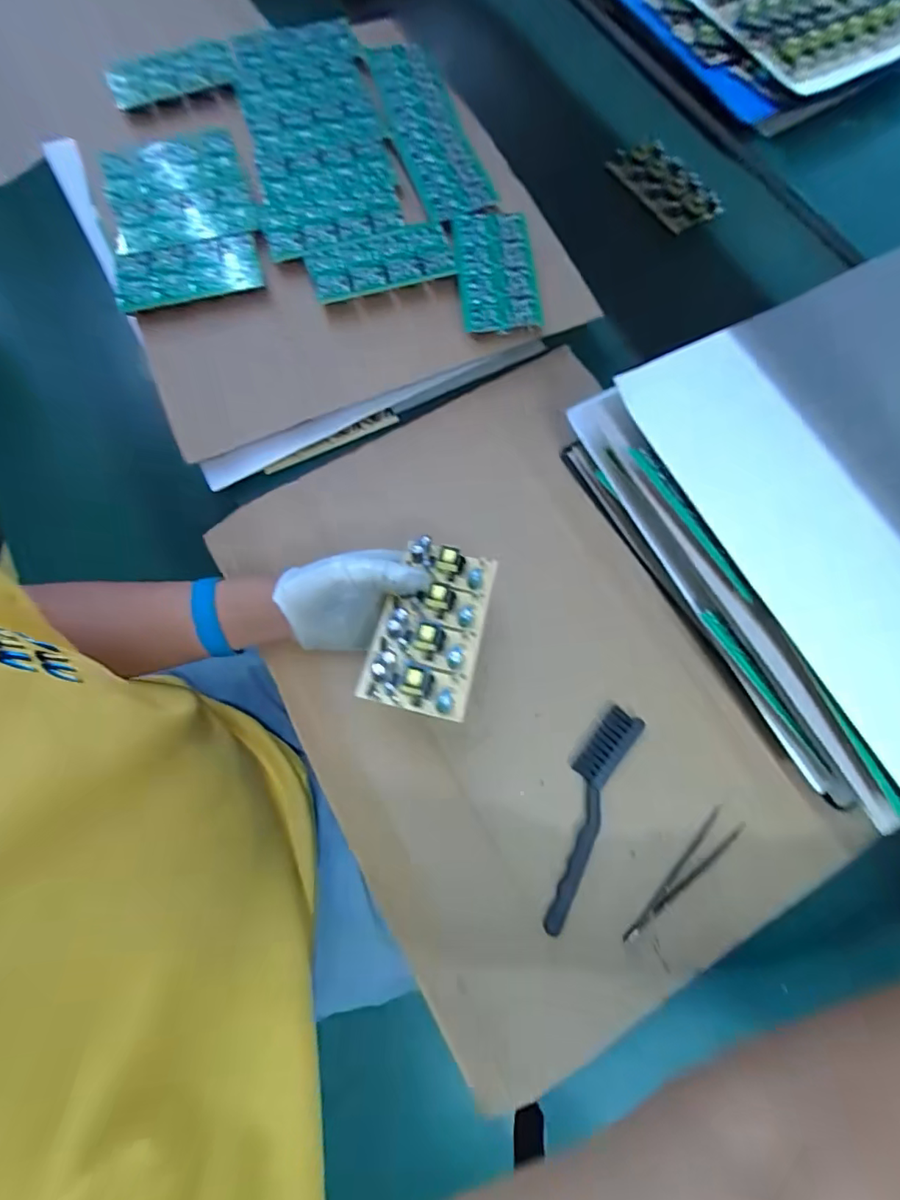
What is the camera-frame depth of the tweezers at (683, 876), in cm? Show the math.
Opposite edges: (720, 813), (622, 941)
Physical size across the view ≈ 12.0 cm
Size in the image = sqrt((720 - 622)^2 + (941 - 813)^2) = 161 px
Focal length ≈ 520 px
Distance = focal length * physical size / size in the image = 520 * 12.0 / 161 = 38.8 cm
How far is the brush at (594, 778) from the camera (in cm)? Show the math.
Opposite edges: (630, 713), (543, 928)
Physical size across the view ≈ 17.7 cm
Size in the image = sqrt((630 - 543)^2 + (928 - 713)^2) = 232 px
Distance = focal length * physical size / size in the image = 520 * 17.7 / 232 = 39.7 cm
